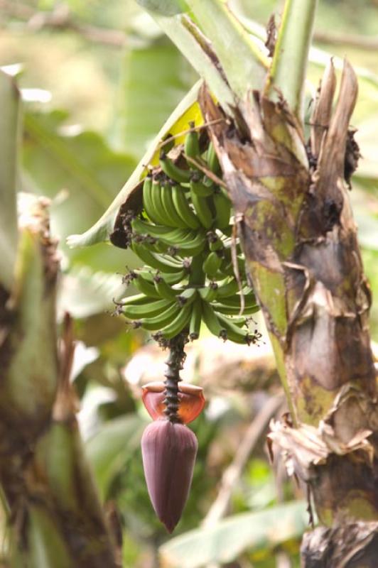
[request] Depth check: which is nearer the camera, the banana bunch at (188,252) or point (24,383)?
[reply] the banana bunch at (188,252)
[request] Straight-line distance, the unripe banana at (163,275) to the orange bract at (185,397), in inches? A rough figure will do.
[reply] 13 inches
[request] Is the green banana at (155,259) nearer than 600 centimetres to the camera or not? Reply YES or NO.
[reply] YES
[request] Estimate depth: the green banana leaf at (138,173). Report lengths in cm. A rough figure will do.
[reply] 334 centimetres
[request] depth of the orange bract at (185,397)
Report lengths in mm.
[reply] 3395 millimetres
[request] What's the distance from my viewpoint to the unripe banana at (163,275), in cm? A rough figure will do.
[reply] 346 centimetres
